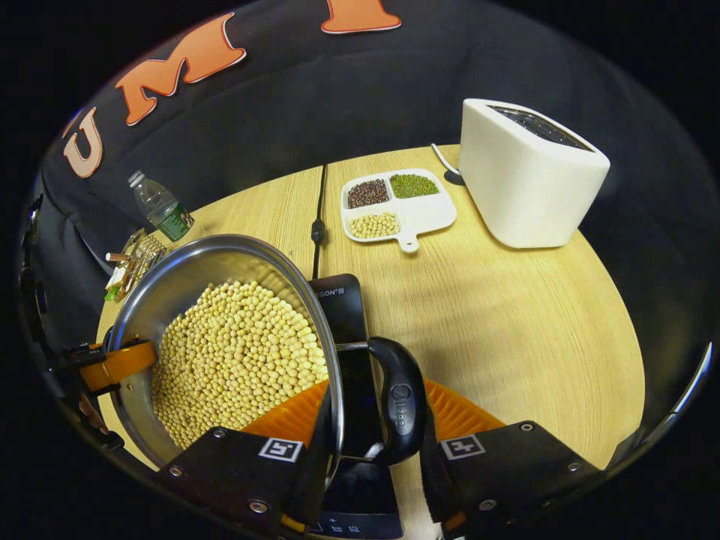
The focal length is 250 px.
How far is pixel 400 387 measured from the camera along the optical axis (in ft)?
0.34

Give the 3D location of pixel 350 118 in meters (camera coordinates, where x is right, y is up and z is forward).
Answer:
(-0.022, 0.341, 0.385)

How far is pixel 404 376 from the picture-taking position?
10.7 centimetres

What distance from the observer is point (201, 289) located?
20.5 centimetres

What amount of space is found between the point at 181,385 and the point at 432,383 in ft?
0.77

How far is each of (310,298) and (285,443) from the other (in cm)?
8.5

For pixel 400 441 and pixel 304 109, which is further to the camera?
pixel 304 109

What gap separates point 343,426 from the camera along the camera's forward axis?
0.291 feet

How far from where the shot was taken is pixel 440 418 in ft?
0.27

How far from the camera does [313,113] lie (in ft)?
1.21

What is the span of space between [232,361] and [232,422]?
64mm

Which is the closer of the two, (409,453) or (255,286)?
(409,453)

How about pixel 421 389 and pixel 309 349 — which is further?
pixel 309 349

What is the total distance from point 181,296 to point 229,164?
0.42 m

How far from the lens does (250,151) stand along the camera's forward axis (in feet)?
1.41

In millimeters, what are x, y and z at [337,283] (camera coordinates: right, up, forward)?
(-19, -13, 201)

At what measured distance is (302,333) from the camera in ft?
0.57

